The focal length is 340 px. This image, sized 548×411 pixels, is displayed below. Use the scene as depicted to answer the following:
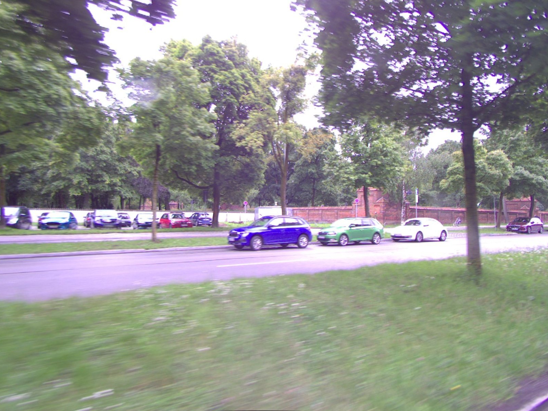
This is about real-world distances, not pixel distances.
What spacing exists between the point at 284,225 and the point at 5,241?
11836 mm

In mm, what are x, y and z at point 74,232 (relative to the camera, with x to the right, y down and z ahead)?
(-11054, 1441, 18320)

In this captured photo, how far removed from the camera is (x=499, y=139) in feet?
123

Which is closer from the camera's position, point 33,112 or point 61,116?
point 61,116

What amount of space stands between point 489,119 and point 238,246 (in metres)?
10.7

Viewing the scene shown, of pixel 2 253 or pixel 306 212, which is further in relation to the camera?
pixel 306 212

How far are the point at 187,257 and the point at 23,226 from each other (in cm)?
1472

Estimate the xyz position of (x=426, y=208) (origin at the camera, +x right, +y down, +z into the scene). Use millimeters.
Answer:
(19008, 297, 42908)

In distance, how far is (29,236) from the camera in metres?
15.9

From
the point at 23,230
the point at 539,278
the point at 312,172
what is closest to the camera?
the point at 539,278

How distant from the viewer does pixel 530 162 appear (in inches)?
1356

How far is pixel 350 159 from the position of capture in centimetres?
2613

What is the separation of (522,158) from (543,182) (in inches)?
136

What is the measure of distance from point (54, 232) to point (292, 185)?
48.0 metres

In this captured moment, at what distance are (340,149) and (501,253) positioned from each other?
13.4 m

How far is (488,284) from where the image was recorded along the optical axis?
19.1ft

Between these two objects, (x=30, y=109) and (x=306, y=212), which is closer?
(x=30, y=109)

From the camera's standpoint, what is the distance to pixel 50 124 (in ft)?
41.4

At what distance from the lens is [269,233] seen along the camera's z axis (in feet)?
50.2

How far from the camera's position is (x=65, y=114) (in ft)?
44.0

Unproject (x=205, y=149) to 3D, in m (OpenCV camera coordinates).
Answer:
(-3.30, -2.59, 16.07)

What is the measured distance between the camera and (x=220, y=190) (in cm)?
2969

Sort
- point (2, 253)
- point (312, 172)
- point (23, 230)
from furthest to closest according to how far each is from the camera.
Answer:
point (312, 172) → point (23, 230) → point (2, 253)
